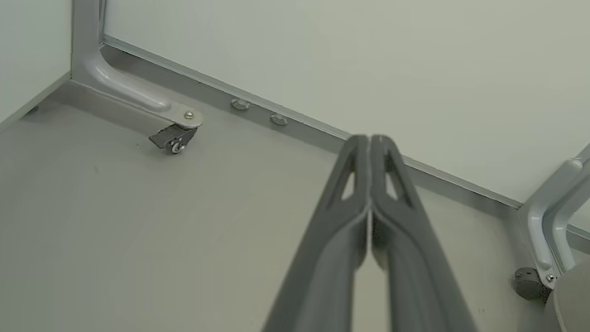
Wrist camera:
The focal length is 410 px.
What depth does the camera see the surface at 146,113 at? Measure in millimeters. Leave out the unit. 695
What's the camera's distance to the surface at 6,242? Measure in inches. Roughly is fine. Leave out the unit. 21
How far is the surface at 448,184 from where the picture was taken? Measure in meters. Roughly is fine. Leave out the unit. 0.92
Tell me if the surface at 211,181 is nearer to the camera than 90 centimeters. yes
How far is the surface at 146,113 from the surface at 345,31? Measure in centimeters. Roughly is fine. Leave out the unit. 35
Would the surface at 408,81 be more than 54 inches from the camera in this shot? no
